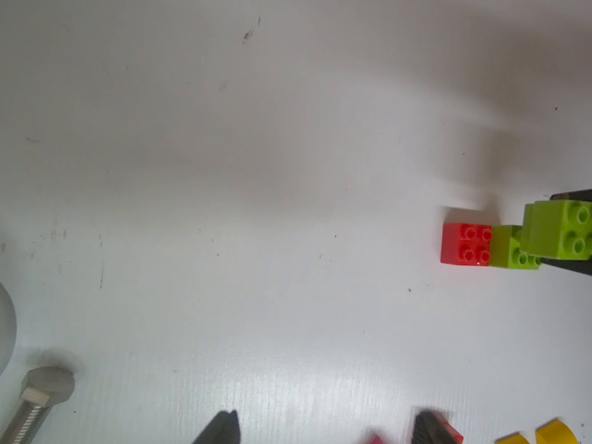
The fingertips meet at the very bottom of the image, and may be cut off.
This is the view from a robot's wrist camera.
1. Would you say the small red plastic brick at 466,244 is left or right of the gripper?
right
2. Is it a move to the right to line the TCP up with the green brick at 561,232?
Yes
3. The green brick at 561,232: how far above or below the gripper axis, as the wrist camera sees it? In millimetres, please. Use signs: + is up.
14
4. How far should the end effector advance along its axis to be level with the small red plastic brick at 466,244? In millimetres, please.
158
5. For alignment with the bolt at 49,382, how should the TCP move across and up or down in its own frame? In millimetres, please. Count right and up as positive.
(-157, -47)
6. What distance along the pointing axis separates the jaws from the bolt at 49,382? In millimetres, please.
59
